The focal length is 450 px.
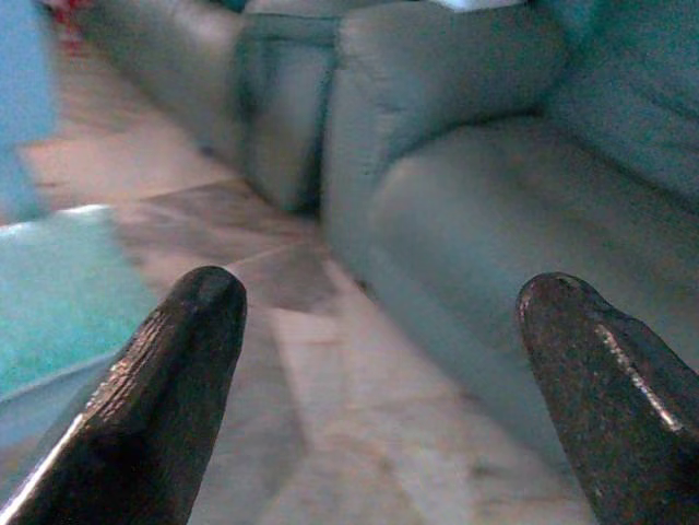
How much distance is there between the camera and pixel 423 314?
0.866 meters

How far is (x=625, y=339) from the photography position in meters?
0.072

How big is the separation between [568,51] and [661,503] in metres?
1.155

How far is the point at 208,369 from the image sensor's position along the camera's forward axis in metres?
0.073

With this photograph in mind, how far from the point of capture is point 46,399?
525 mm

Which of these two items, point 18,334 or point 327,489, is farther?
point 327,489

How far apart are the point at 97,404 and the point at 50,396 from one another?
59.1 cm

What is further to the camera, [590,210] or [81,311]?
[590,210]

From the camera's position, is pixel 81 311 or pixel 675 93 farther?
pixel 675 93

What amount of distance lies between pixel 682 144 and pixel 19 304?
1.134 m

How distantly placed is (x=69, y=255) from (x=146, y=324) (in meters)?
0.617

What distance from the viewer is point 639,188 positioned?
88.0cm

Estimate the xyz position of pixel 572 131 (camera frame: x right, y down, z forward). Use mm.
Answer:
(472, -290, 975)

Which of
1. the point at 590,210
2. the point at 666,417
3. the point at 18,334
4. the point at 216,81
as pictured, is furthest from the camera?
the point at 216,81

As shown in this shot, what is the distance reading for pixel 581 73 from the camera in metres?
0.971

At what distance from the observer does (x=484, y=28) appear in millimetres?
858

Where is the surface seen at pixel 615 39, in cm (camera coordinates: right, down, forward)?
(53.7, -46.7, 92.8)

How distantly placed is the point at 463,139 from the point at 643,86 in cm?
41.5

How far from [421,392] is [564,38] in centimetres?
85.0

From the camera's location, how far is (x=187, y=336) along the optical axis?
0.071m

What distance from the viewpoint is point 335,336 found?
1013 mm

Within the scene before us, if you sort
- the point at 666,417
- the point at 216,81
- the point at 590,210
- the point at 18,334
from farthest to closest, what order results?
the point at 216,81 > the point at 590,210 > the point at 18,334 > the point at 666,417

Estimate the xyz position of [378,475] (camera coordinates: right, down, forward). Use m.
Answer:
(0.040, 0.395, 0.838)
